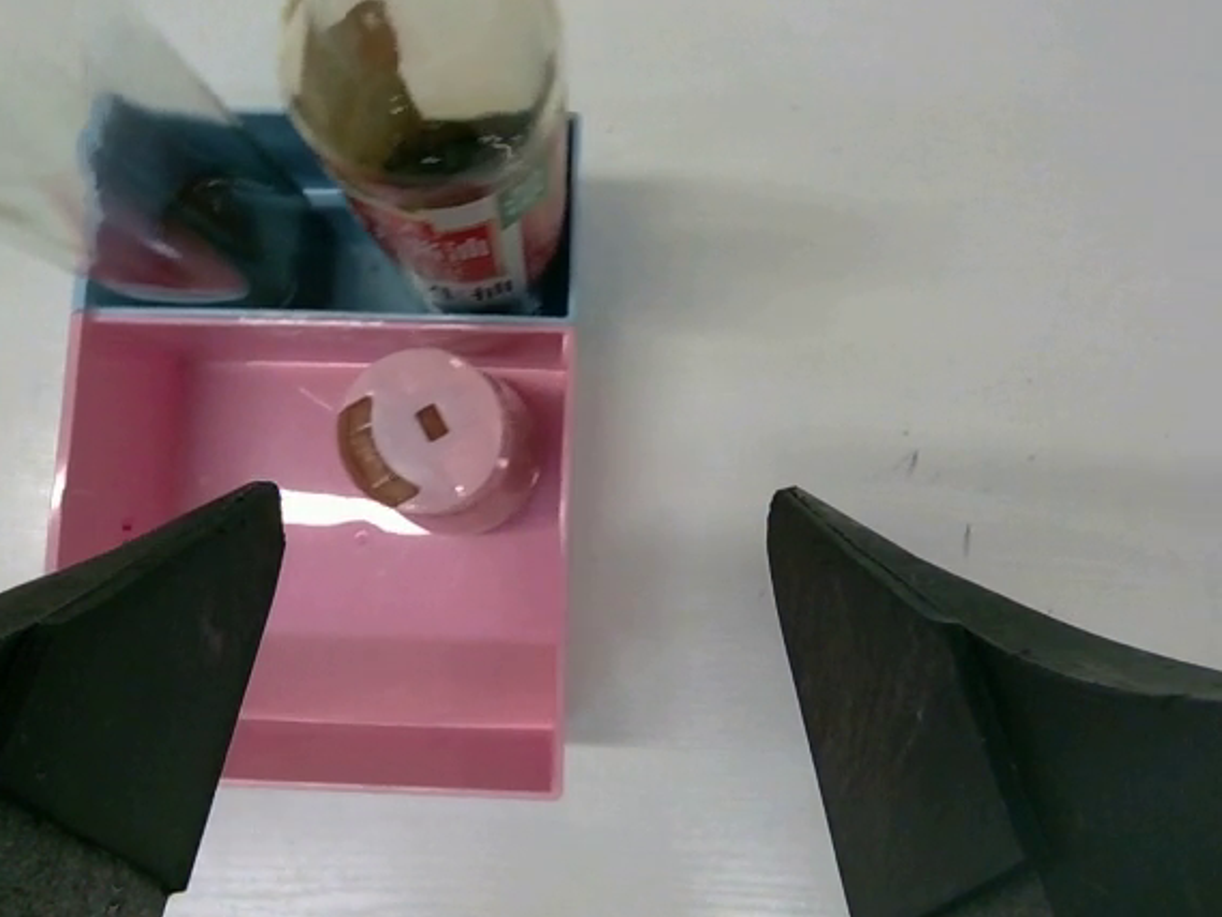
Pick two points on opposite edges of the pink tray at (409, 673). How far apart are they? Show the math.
True span: about 15.0 cm
Edge pixels: (301, 783), (318, 317)
Span in pixels = sqrt((318 - 301)^2 + (783 - 317)^2) = 466 px
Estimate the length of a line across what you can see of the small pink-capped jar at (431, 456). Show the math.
True span: about 4.4 cm
Edge pixels: (400, 512), (479, 372)
Span in pixels = sqrt((479 - 400)^2 + (512 - 372)^2) = 161 px
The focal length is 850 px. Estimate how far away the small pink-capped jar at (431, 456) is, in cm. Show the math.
Distance = focal length * true span / span in pixels = 850 * 4.4 / 161 = 23.2 cm
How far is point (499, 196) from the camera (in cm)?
20.0
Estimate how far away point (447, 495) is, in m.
0.232
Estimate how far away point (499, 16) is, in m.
0.171
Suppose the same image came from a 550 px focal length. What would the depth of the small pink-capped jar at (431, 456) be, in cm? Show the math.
Distance = focal length * true span / span in pixels = 550 * 4.4 / 161 = 15.0 cm
